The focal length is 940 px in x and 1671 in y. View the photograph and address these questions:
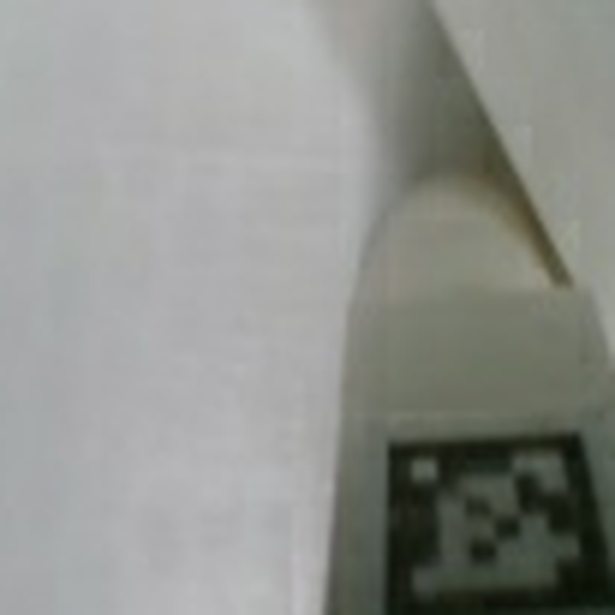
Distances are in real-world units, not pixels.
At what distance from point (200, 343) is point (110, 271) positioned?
15mm

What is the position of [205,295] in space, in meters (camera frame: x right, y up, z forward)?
(-0.016, 0.001, 0.153)

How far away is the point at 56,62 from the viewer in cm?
14.9

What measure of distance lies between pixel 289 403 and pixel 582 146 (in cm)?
5.7

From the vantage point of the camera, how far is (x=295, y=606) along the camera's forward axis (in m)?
0.160

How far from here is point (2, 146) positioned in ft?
0.497

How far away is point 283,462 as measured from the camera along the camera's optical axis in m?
0.156

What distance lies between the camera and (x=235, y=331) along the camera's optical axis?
153 mm

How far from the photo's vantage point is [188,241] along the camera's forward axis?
0.497ft

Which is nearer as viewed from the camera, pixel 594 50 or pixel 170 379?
pixel 594 50

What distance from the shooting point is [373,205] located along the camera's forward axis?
14.8 cm

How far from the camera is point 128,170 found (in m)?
0.151

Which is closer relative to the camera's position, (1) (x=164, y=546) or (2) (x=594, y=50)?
(2) (x=594, y=50)

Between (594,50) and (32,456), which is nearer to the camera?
(594,50)

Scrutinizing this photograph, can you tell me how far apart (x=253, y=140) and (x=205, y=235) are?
0.45 inches

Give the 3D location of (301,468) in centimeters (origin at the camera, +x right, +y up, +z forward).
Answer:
(-0.1, -1.5, 15.6)

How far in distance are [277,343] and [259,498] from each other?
0.015 m

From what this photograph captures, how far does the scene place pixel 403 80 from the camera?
14.5 cm

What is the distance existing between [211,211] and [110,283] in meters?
0.017

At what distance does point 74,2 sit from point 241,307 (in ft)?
0.115

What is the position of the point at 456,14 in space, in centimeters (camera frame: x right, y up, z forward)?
(1.8, 2.1, 11.7)
